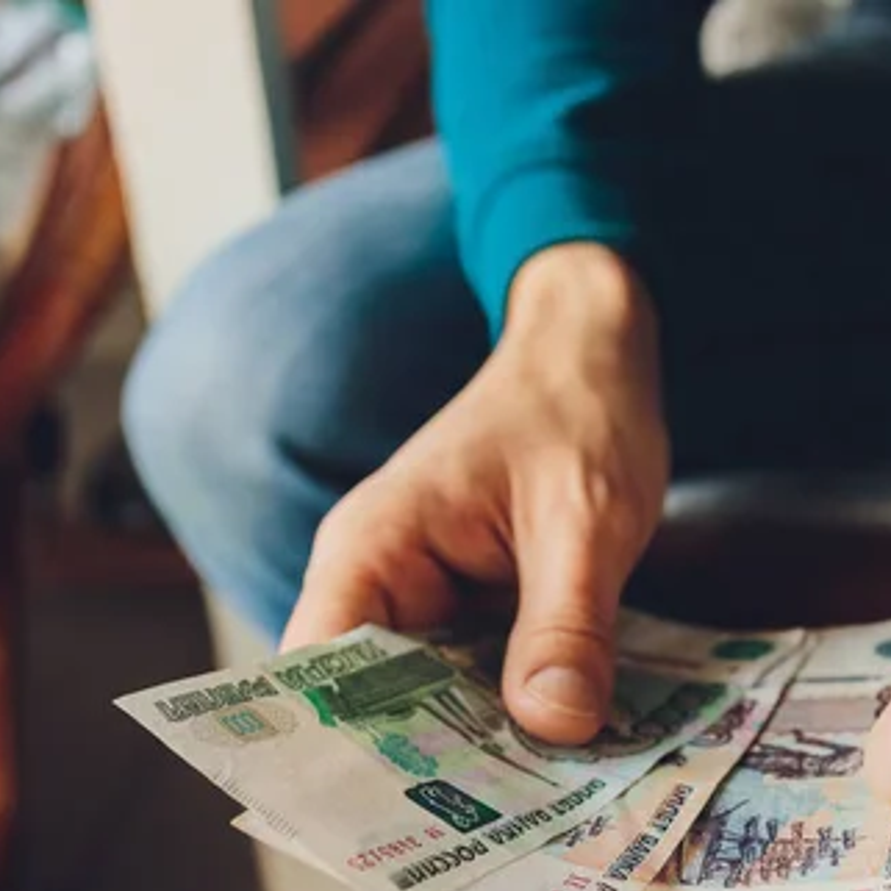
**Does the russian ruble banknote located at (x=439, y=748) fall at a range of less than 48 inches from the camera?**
Yep

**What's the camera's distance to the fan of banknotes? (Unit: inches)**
20.7 inches

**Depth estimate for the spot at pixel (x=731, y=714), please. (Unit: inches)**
22.3 inches

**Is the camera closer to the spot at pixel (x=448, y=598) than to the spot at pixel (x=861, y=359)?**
Yep

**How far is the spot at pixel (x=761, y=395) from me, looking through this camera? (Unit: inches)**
26.0 inches

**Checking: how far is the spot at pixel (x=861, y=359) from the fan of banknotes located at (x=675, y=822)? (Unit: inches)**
7.5 inches

